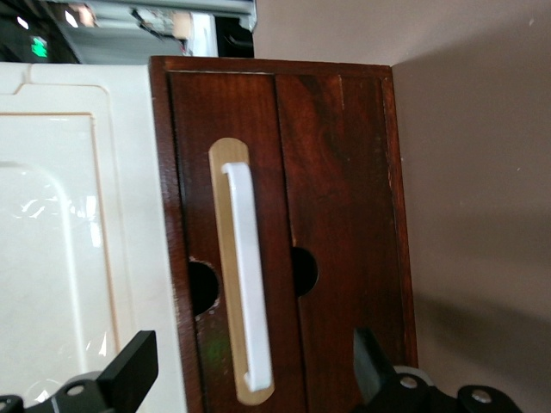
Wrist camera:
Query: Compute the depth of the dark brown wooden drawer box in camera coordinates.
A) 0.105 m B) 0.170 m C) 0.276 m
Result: C
